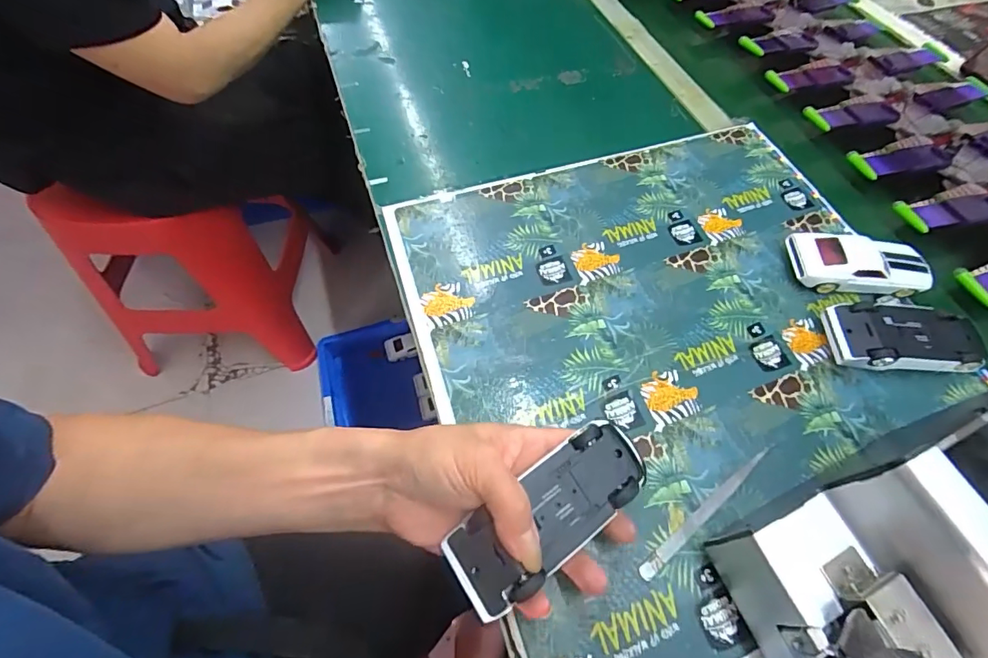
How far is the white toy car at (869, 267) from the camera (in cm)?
46.1
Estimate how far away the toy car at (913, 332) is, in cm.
41.7
